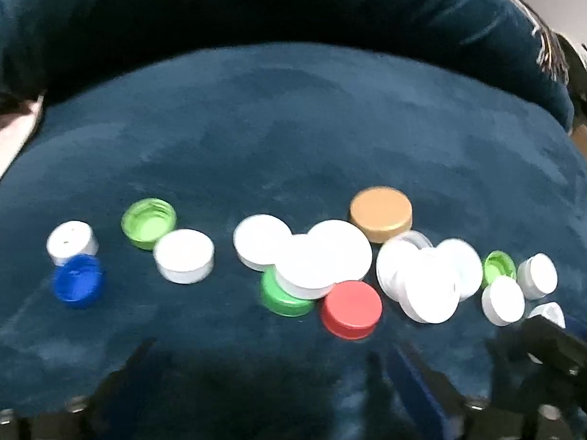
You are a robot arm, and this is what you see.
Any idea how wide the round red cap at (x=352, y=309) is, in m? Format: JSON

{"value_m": 0.028}

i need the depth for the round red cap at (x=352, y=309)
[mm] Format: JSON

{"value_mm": 137}

